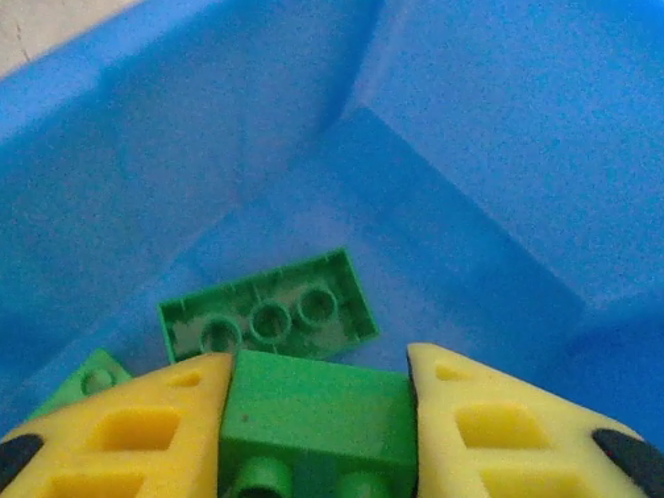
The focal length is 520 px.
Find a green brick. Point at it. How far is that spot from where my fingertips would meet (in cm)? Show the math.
Where the fingertips would meet: at (314, 378), depth: about 9.3 cm
Green brick: at (302, 310), depth: about 16.9 cm
Forward = object depth - fingertip depth = 16.9 - 9.3 = 7.6 cm
Right of the fingertips: about -0.3 cm
Down from the fingertips: about 0.6 cm
Distance = sqrt(forward^2 + right^2 + down^2) = sqrt(7.6^2 + (-0.3)^2 + 0.6^2) = 7.6 cm
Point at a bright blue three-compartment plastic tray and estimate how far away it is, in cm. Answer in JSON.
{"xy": [439, 79], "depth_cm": 18.5}
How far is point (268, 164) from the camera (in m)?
0.19
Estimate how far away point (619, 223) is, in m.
0.17
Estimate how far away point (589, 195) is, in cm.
16.8
